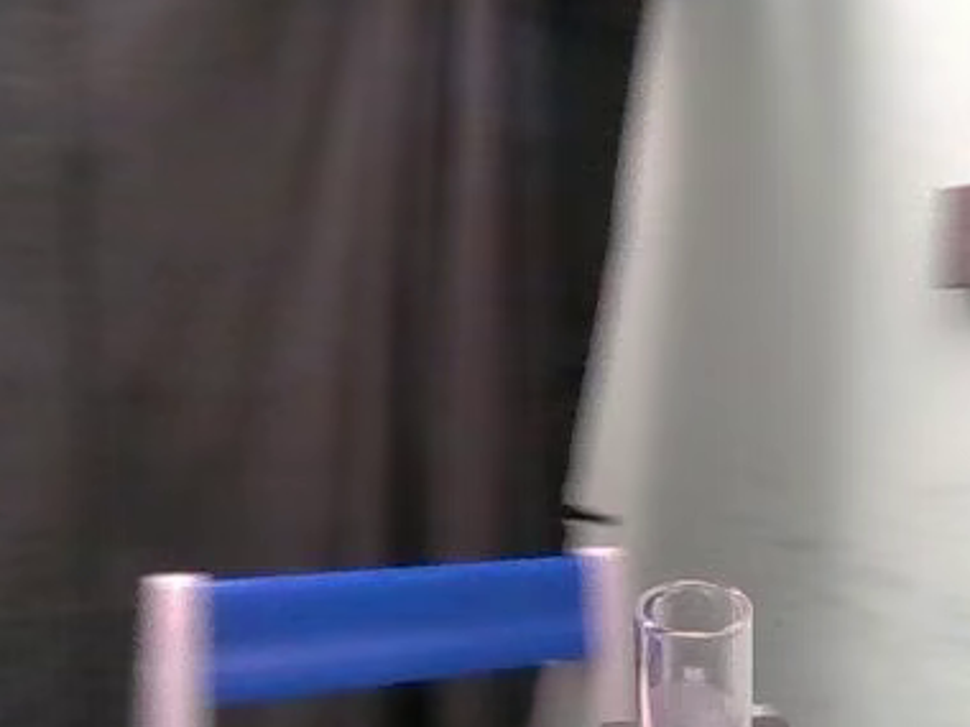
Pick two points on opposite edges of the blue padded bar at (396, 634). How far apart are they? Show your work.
Physical size ≈ 6.7 cm
Edge pixels: (392, 570), (400, 682)
Size in the image = sqrt((400 - 392)^2 + (682 - 570)^2) = 112 px
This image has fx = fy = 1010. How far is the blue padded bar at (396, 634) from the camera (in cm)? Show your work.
Depth = focal length * physical size / size in the image = 1010 * 6.7 / 112 = 60.4 cm
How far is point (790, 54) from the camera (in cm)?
128.7
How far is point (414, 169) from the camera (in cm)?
119.5
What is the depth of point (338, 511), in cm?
122.9
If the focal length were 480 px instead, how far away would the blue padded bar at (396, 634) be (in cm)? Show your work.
Depth = focal length * physical size / size in the image = 480 * 6.7 / 112 = 28.7 cm
